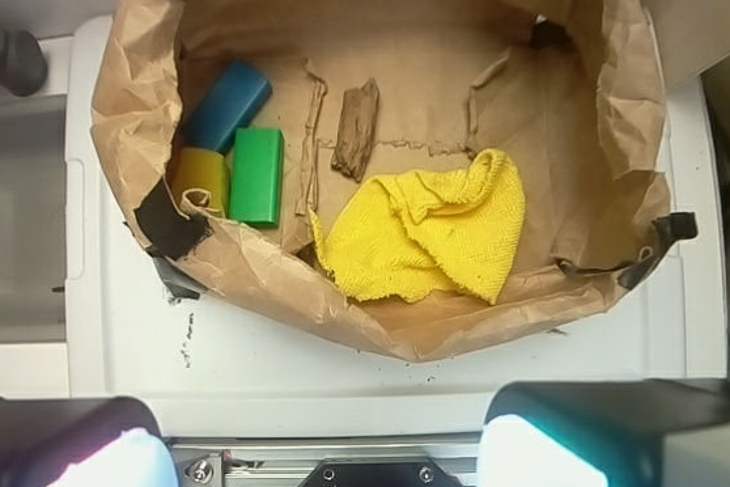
Can you tell whether the yellow cloth is broader than 52 mm? Return JSON. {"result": true}
What depth does the camera see the paper bag at in millimeters? Return JSON. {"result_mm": 153}
I'm curious how long the yellow cloth is. I need it in millimeters. Return JSON. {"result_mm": 119}
Checking: how far is the yellow cloth from my camera right now in millimeters? Return JSON. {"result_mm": 254}
